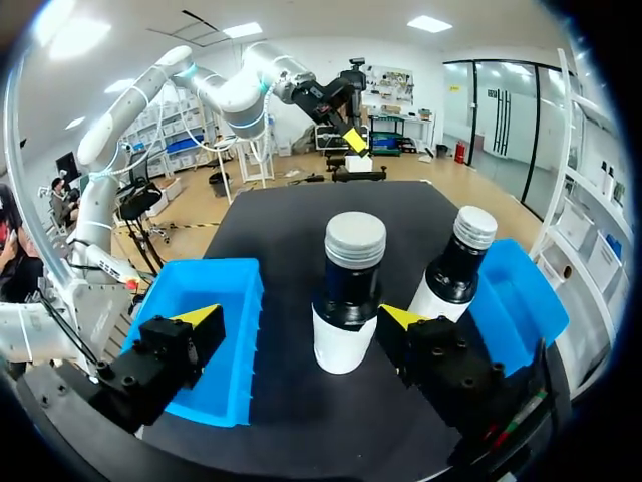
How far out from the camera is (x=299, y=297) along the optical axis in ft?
1.075

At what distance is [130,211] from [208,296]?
1672mm

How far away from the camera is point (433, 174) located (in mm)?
2742

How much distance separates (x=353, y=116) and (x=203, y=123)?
2887 millimetres

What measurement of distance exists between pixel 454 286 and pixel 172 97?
16.047ft

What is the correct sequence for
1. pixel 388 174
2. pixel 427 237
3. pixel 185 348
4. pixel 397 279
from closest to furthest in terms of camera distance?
pixel 185 348
pixel 397 279
pixel 427 237
pixel 388 174

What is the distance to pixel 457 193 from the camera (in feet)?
7.335

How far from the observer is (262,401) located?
0.192 metres

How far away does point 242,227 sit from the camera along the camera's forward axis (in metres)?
0.504

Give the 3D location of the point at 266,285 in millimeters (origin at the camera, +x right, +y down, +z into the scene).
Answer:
(-74, 87, 352)

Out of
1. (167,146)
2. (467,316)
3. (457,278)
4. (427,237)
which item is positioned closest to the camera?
(457,278)

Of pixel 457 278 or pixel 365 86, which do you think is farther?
pixel 365 86

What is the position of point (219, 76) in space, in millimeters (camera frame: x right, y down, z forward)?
(-263, -461, 450)

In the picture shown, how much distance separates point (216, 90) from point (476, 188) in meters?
3.307

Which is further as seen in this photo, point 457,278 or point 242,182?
point 242,182

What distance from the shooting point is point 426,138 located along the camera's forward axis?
12.265ft

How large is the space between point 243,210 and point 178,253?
1.462 metres

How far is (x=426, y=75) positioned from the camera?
298.7cm

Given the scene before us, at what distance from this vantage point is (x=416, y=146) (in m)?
3.688

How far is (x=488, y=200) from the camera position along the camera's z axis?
2.048 m

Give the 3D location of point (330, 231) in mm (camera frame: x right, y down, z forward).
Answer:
(13, -2, 130)

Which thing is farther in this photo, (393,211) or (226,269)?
(393,211)

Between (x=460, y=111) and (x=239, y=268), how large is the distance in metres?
4.848
